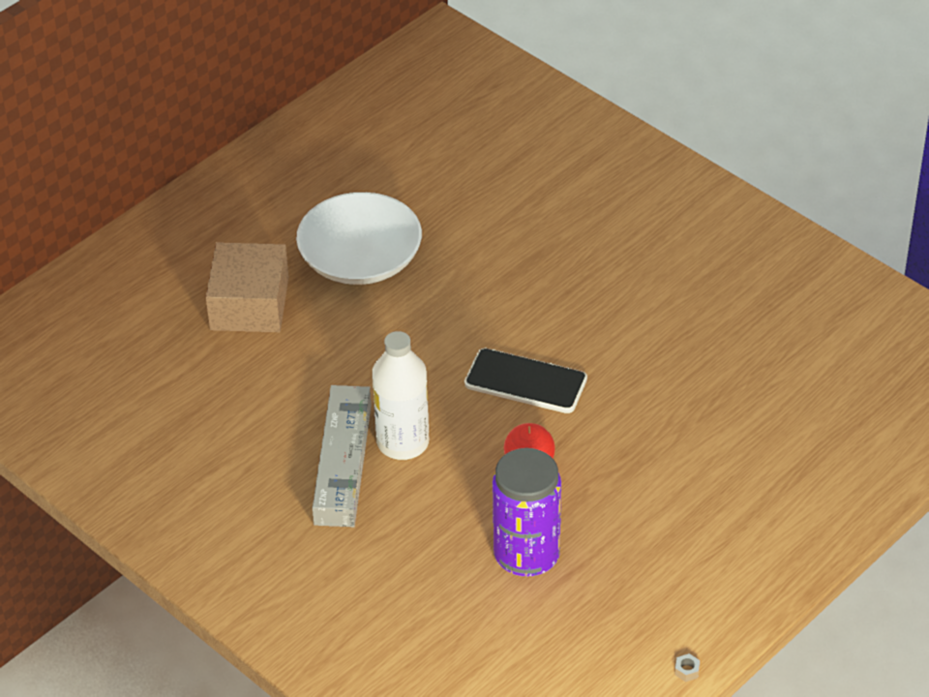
distance from camera to the point at (365,74)? [meters] Digits only.
3.52
Find the distance between the box @ (342,456) and the camera. [meters] Digits only.
2.98
The point at (896,220) nearer to the lens than the point at (238,269)? Write 1 for yes and 0 for no.
0
